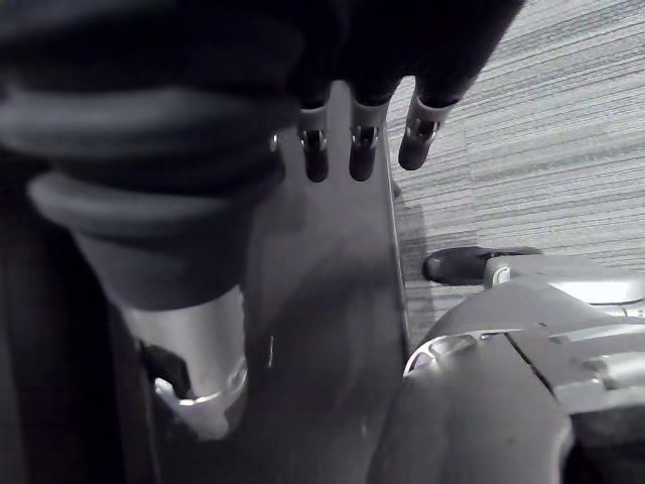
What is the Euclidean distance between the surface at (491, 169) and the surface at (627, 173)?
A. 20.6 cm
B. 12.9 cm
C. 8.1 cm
A
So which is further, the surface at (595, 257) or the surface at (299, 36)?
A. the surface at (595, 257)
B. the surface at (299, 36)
A
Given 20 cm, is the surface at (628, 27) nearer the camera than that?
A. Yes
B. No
B
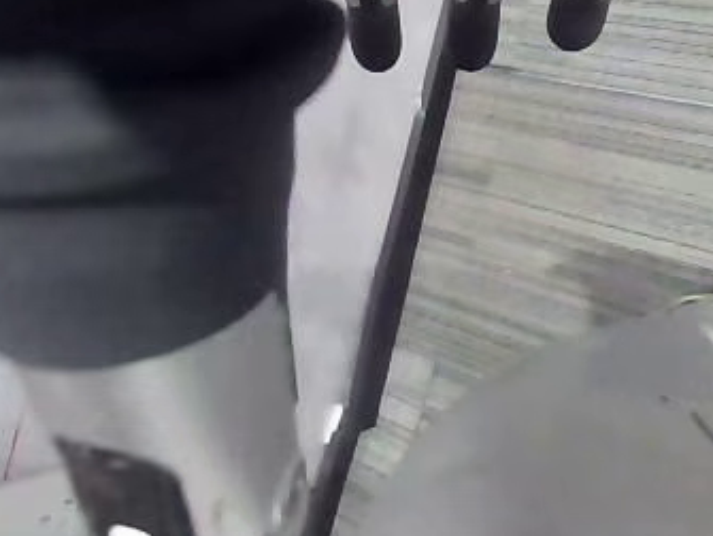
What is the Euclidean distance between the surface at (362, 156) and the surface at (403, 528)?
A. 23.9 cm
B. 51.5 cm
B
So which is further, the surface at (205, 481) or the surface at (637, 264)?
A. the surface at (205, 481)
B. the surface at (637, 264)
B
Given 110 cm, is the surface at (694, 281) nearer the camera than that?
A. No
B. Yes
B
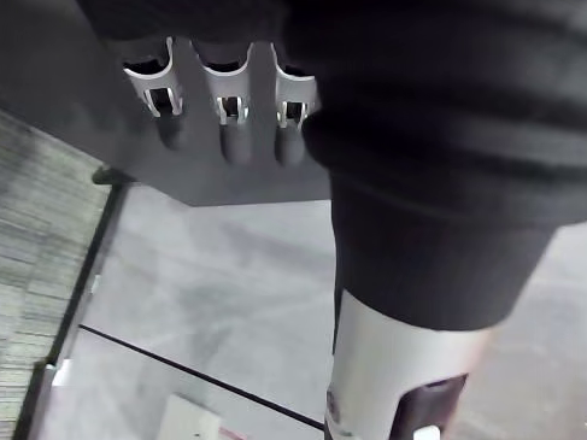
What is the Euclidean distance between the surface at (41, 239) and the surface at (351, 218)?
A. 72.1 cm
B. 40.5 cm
A
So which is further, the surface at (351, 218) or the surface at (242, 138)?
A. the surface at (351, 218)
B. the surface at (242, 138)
B
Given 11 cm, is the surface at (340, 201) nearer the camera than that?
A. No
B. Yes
B
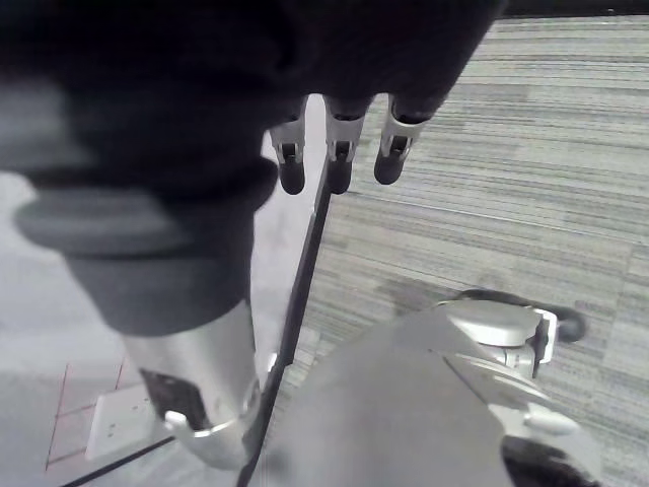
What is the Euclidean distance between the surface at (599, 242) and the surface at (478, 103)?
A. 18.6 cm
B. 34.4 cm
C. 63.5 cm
B
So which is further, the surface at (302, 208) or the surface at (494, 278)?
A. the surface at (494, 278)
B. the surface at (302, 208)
B
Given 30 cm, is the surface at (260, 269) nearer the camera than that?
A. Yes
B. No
B
